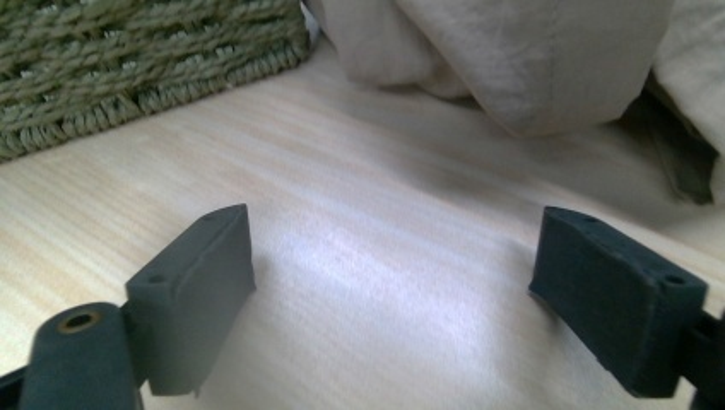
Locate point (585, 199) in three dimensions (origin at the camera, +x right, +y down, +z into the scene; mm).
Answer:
(70, -2, 115)

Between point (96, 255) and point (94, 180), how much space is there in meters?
0.028

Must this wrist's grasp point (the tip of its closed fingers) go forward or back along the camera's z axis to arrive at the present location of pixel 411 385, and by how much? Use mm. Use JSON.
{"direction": "back", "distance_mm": 22}

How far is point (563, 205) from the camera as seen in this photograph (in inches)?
4.50

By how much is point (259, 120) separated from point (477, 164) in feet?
0.249

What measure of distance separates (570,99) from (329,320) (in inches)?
3.11

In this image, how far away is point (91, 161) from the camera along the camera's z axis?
123 millimetres

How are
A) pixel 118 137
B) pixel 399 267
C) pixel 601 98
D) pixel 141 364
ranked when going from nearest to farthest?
pixel 141 364 → pixel 601 98 → pixel 399 267 → pixel 118 137

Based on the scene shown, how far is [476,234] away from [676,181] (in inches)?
2.68

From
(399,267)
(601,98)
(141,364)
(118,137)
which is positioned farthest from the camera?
(118,137)

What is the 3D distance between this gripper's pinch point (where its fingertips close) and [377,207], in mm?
7

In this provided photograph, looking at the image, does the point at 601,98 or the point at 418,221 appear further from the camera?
the point at 418,221

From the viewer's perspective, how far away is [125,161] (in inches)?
4.83

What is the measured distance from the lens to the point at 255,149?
12.4 cm

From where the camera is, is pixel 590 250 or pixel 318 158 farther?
pixel 318 158

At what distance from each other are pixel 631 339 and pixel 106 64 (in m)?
0.151

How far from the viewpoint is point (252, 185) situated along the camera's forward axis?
0.117 m

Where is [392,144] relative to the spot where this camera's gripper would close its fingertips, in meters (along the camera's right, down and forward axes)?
(0.001, -0.027, 0.012)

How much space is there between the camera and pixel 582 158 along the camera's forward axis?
4.82 inches

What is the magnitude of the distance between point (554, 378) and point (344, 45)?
4.22 inches

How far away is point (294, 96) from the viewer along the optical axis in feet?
0.442

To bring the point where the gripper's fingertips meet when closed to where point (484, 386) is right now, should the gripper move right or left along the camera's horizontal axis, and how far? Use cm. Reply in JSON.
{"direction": "right", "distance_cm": 2.1}

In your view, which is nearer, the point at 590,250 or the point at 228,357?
the point at 590,250

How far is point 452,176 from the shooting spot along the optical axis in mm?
119

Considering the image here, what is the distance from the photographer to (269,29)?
128 millimetres

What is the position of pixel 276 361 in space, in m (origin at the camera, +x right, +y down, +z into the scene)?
(-0.021, 0.039, 0.093)

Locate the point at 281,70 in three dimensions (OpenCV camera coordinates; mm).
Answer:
(-31, -51, 141)
